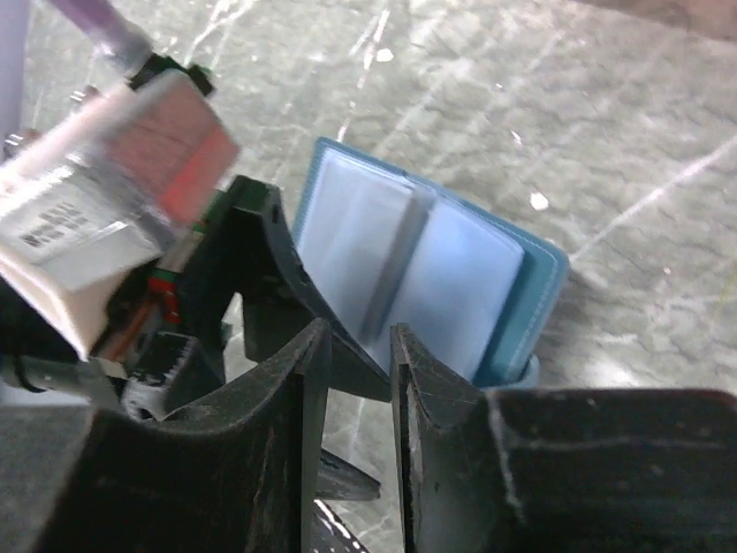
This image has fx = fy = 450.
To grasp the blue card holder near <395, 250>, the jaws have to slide right.
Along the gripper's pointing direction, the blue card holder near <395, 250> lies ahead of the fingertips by 0.064 m.
